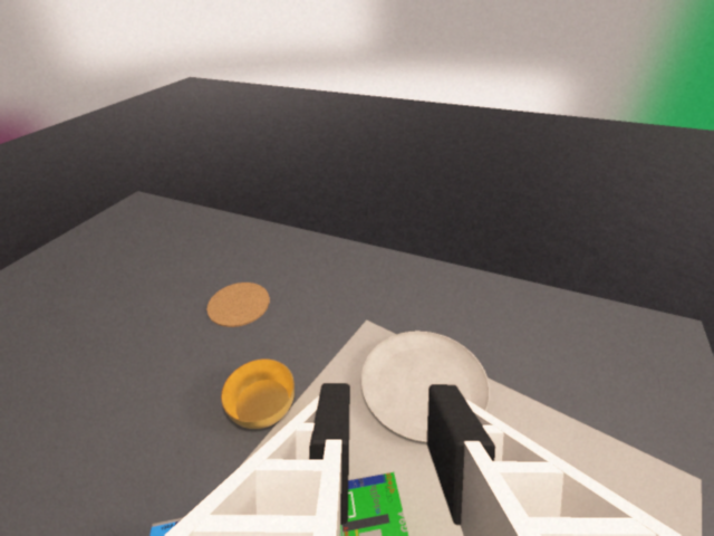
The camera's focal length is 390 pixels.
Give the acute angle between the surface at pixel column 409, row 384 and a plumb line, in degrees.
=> 90
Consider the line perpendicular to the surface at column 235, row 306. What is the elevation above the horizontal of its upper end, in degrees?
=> 90
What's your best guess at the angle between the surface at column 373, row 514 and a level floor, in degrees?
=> 0
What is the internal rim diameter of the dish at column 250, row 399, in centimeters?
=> 8.7
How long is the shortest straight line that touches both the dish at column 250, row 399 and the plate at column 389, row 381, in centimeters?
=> 8.6
